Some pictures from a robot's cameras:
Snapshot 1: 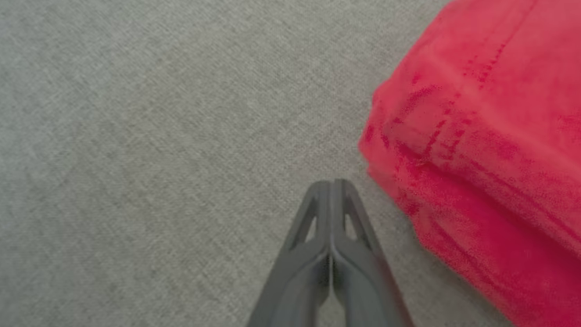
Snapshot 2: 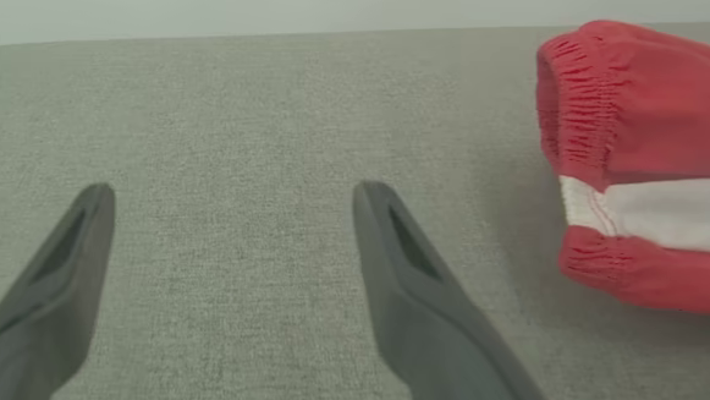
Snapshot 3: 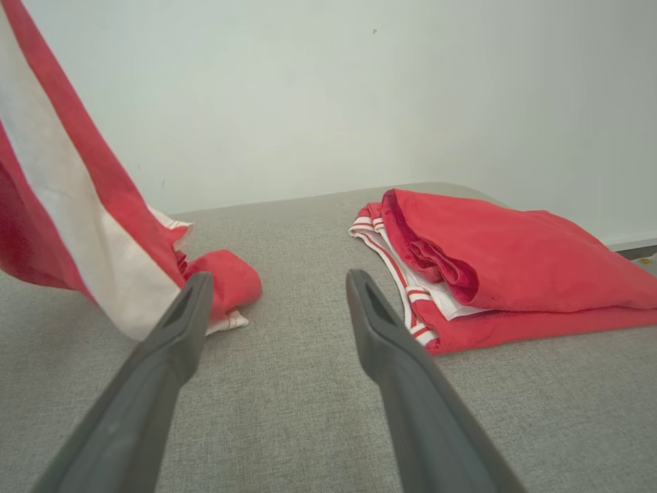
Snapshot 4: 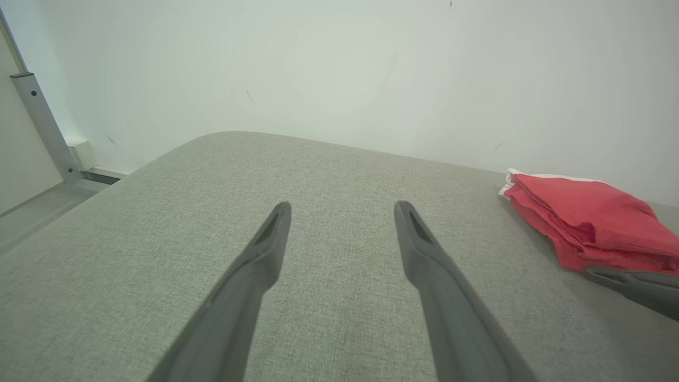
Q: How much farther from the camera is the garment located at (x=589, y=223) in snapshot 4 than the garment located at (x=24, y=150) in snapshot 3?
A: 11.5 centimeters
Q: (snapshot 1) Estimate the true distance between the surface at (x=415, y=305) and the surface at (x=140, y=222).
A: Approximately 9.1 centimeters
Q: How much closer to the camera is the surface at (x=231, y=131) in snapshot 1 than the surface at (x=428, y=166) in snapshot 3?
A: 54.5 centimeters
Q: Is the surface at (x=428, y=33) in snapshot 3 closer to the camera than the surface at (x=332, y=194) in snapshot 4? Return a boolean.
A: False
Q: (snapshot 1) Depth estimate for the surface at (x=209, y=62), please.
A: Approximately 16.2 centimeters
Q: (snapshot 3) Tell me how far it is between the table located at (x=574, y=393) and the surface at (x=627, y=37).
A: Approximately 76.8 centimeters
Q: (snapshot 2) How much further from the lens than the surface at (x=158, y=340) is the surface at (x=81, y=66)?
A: Approximately 18.8 centimeters
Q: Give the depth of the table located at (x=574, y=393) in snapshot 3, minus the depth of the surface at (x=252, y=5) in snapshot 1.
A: 2.7 centimeters
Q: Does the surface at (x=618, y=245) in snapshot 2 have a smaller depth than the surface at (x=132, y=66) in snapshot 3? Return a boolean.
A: True
